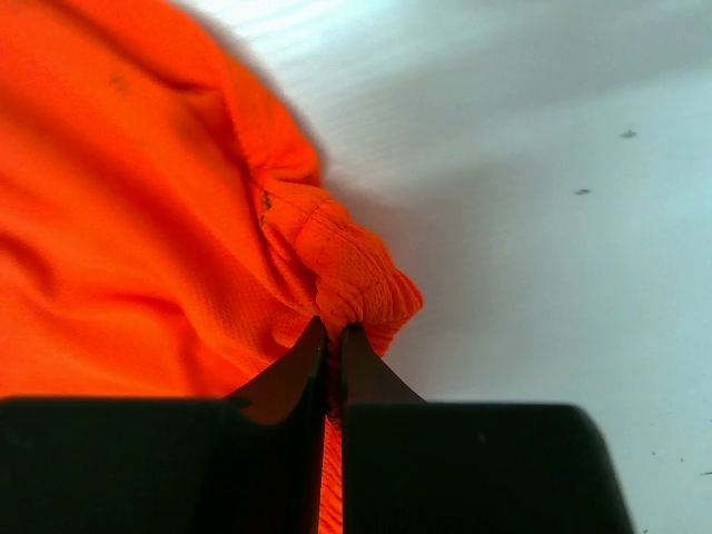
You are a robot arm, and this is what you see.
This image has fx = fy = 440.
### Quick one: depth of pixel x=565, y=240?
Its depth is about 16.2 centimetres.

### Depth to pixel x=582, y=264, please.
16.6 centimetres.

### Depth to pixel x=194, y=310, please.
Depth: 15.8 centimetres.

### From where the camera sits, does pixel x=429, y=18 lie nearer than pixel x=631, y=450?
Yes

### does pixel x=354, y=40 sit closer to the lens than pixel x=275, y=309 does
Yes

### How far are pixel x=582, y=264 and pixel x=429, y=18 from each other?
The distance is about 10.5 centimetres.

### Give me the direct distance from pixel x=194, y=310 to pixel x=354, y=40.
Best guess: 10.7 centimetres.

